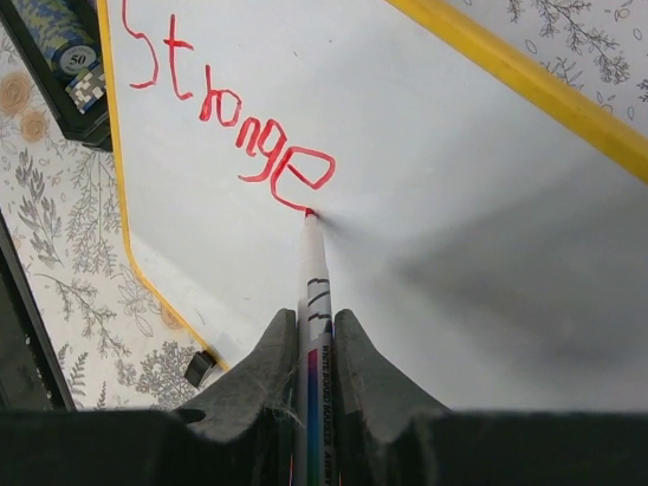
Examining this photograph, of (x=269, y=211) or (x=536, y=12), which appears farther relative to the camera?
(x=536, y=12)

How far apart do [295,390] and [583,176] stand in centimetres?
8.0

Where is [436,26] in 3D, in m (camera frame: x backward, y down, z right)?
(-0.122, -0.051, 0.027)

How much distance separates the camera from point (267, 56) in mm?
166

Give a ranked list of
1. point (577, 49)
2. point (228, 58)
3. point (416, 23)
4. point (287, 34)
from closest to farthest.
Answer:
1. point (416, 23)
2. point (287, 34)
3. point (228, 58)
4. point (577, 49)

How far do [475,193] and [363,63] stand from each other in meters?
0.047

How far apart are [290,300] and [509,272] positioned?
11.6 cm

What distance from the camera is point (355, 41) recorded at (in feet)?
0.459

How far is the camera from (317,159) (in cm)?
17.5

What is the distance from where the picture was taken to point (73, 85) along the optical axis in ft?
1.189

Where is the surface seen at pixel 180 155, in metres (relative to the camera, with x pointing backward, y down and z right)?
(-0.237, -0.040, -0.066)

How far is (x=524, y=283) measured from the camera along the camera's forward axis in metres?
0.142

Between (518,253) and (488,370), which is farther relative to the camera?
(488,370)

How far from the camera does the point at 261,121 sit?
18.4 centimetres

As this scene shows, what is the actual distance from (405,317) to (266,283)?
81mm

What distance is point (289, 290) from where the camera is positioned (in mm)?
233

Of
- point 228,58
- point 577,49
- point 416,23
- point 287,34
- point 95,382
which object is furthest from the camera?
point 95,382

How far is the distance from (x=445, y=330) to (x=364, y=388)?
9.5cm

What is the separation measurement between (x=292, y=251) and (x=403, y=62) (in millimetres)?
101

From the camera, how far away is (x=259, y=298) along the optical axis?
25.7 centimetres

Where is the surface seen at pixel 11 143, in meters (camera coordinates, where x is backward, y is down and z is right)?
(-0.448, -0.088, -0.276)

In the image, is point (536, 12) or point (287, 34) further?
point (536, 12)

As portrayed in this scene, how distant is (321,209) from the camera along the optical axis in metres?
0.187
